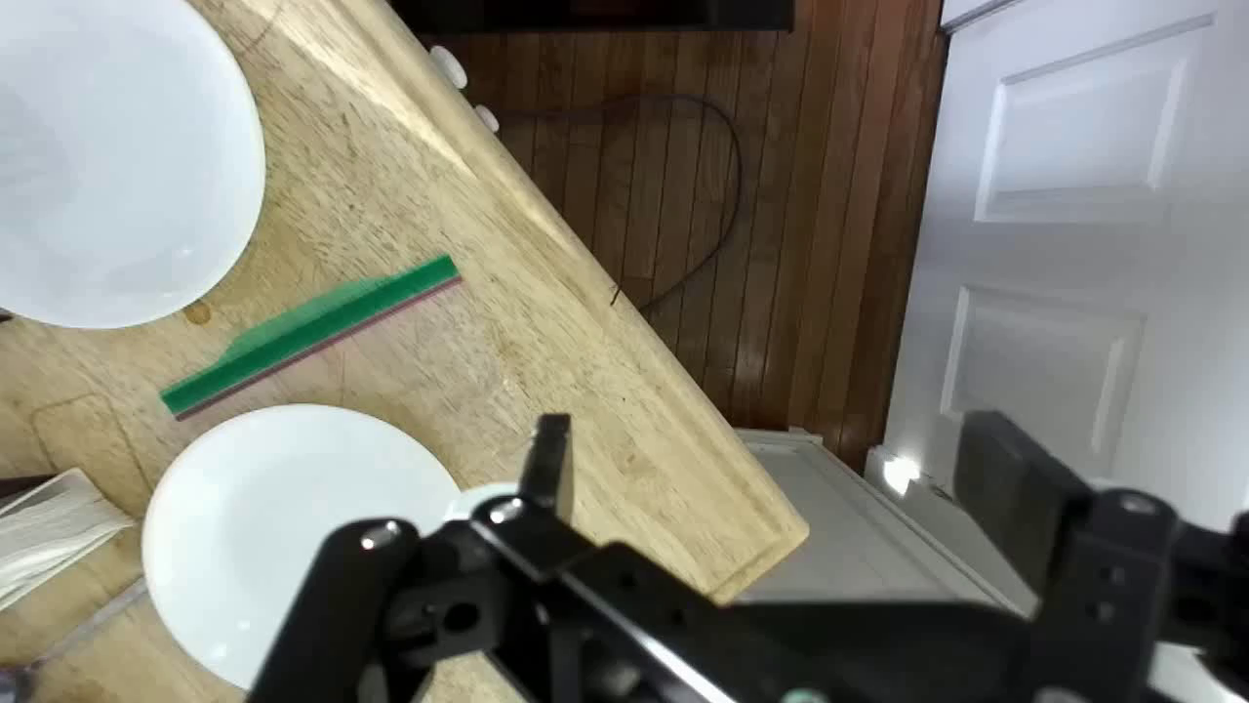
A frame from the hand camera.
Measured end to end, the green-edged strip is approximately seventeen centimetres.
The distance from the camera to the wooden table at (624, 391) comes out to forty-one centimetres.
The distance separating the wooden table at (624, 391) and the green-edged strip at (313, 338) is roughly seventeen centimetres.
